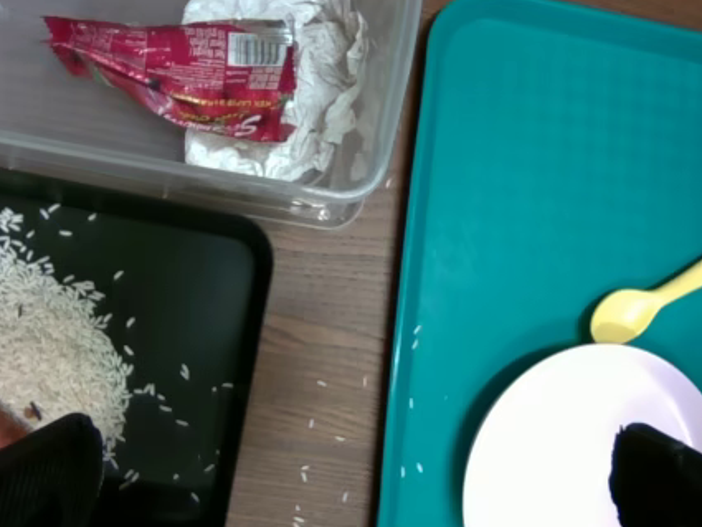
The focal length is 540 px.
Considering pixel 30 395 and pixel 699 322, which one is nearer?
pixel 30 395

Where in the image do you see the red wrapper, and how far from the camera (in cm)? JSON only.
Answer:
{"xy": [167, 71], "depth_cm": 27.9}

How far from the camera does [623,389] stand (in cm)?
34.5

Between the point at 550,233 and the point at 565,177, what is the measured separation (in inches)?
1.61

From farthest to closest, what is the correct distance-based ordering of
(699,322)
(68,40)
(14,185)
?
(699,322), (14,185), (68,40)

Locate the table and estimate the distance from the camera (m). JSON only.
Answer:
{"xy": [326, 402], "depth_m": 0.331}

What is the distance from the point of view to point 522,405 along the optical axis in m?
0.343

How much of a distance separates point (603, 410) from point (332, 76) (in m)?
0.273

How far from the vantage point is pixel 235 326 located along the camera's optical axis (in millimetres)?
323

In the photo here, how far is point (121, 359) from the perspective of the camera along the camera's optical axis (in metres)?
0.310

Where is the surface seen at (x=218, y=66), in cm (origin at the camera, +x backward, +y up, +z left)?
(-28.1, 10.4, 7.0)

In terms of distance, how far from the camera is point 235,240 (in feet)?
1.067

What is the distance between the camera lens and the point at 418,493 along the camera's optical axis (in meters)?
0.337

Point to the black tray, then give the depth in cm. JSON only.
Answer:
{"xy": [210, 270], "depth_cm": 32.2}

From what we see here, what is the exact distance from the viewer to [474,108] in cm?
35.6

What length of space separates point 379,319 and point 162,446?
0.148m

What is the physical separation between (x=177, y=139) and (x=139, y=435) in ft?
0.570

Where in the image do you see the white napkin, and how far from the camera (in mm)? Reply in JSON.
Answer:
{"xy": [309, 78], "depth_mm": 295}

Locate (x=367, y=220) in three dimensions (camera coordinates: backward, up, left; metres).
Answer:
(-0.342, 0.027, -0.011)

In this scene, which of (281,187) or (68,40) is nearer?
(281,187)

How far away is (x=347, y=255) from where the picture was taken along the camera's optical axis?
33.9cm
